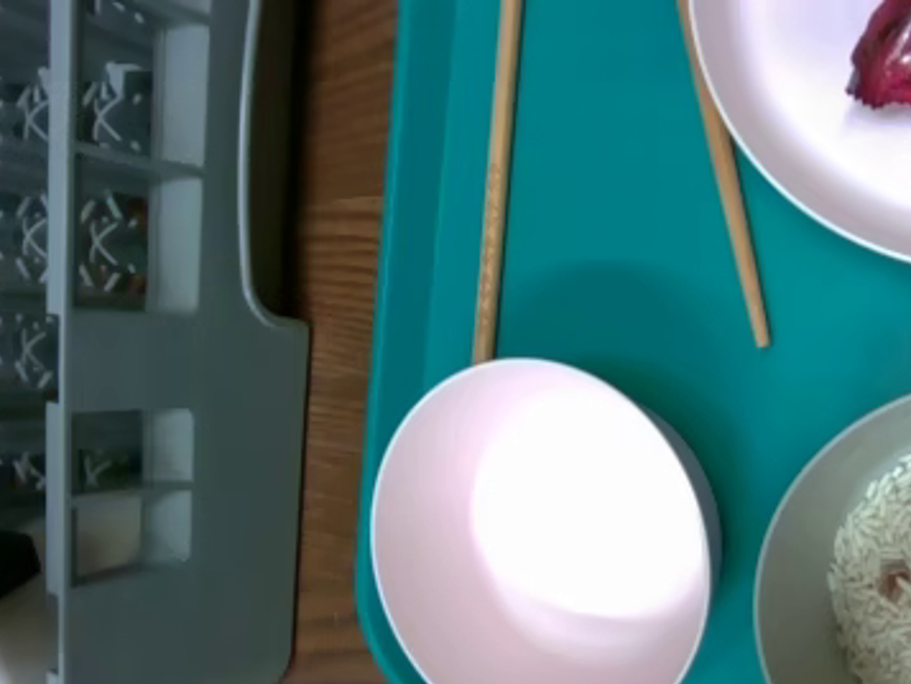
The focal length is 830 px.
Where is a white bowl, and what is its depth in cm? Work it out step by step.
Location: (544, 521)
Opposite edges: (371, 516), (710, 591)
Size in pixels = √((710 − 371)² + (591 − 516)²) = 347 px
Actual size ≈ 11.5 cm
Depth = focal length × actual size ÷ size in pixels = 830 × 11.5 ÷ 347 = 27.5 cm
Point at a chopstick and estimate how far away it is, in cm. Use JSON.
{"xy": [720, 149], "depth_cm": 25.8}
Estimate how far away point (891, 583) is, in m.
0.24
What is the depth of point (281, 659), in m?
0.37
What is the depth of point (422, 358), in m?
0.32
